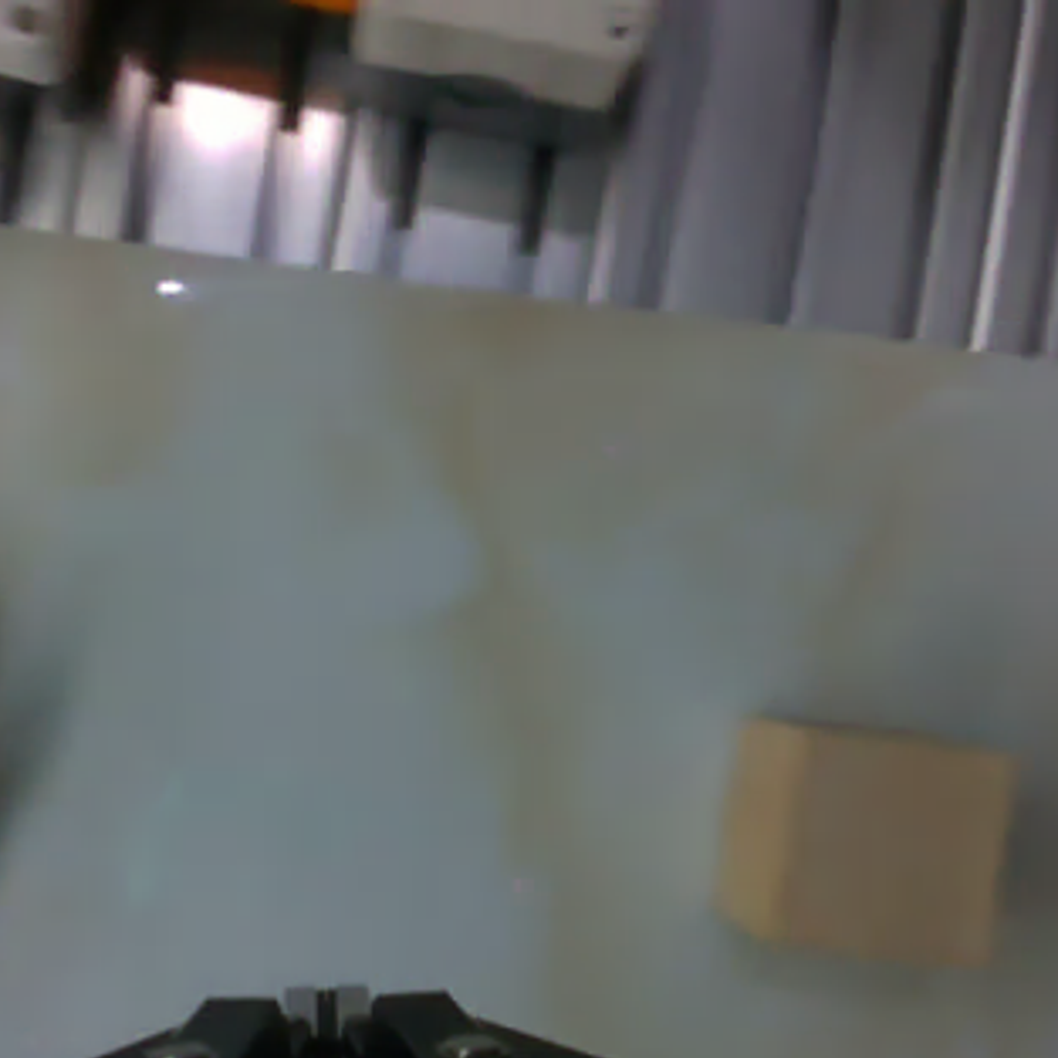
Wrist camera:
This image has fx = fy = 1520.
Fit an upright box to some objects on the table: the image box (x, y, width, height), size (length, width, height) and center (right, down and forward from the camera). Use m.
wooden block: [717, 720, 297, 247]; [0.064, 0.059, 0.061]; [0.090, 0.087, 0.452] m

